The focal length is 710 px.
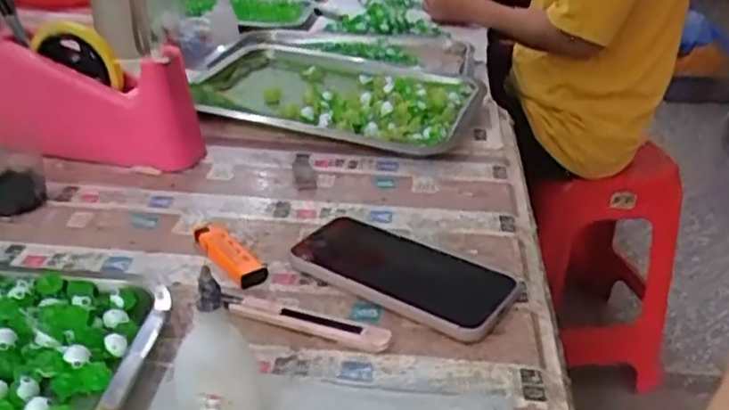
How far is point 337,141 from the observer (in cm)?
72.6

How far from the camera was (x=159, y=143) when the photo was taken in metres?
0.70

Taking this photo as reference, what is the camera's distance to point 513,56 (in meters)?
1.29

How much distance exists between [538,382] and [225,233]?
0.879ft

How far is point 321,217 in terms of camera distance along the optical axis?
24.32 inches

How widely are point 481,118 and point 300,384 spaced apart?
1.472 ft

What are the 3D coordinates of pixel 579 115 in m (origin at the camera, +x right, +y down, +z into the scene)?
(0.378, -0.157, 1.245)

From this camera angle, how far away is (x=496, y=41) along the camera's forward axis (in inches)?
51.36

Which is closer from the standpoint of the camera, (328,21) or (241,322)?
(241,322)

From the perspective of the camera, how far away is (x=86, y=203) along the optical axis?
2.050 ft

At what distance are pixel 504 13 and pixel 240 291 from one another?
39.11 inches

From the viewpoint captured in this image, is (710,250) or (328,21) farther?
(710,250)

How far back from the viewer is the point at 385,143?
0.71 m

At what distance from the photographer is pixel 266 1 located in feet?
3.99

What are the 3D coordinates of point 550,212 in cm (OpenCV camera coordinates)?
(34.3, 1.4, 130.7)

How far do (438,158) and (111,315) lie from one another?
1.165 ft

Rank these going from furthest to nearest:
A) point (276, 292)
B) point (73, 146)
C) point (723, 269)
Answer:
point (723, 269) → point (73, 146) → point (276, 292)

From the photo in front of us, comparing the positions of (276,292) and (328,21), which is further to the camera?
(328,21)

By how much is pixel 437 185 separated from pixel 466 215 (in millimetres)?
59

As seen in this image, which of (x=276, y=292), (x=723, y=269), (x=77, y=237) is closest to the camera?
(x=276, y=292)

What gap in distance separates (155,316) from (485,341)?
0.21 m

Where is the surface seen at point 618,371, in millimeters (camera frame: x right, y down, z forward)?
(549, 360, 1536)

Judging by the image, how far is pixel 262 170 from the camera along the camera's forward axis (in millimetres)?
683
